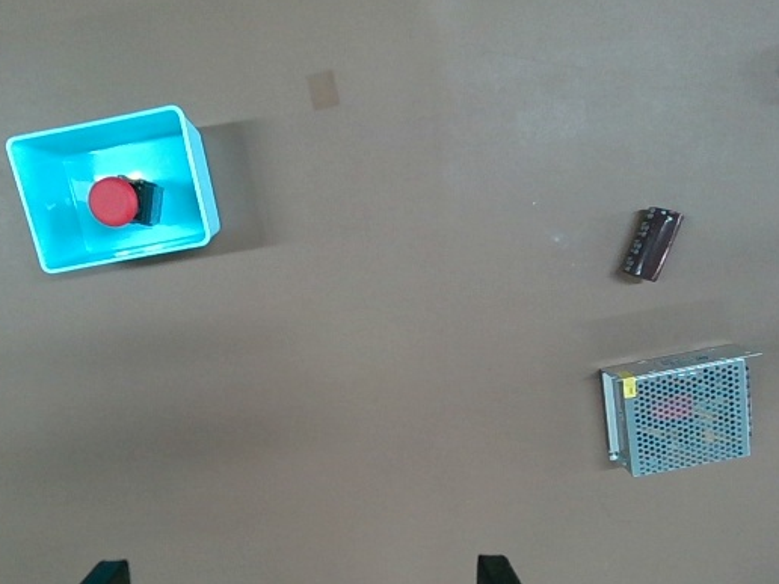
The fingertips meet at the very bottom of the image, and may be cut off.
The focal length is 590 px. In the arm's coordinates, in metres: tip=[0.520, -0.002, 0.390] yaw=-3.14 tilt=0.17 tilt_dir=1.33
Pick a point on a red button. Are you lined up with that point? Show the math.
Red button: pixel (113, 199)
Spot straight below the gripper: (350, 311)
Offset right in the picture: about -0.180 m
Offset up in the picture: about 0.105 m
Picture right, in the arm's axes = (cos(yaw), sin(yaw)) = (cos(-3.14), sin(-3.14)) = (-1.000, -0.002)
Picture up, in the arm's axes = (-sin(yaw), cos(yaw)) = (0.002, -1.000)
Move = offset right * picture right + offset up * picture up = -0.180 * (-1.000, -0.002) + 0.105 * (0.002, -1.000) = (0.180, -0.105) m
Goal = tip + move = (0.520, -0.002) + (0.180, -0.105) = (0.700, -0.107) m
Length of the move = sqrt(0.180^2 + (-0.105)^2) = 0.208 m
Lined up (within 0.02 m)? 0.208 >= 0.02, so no
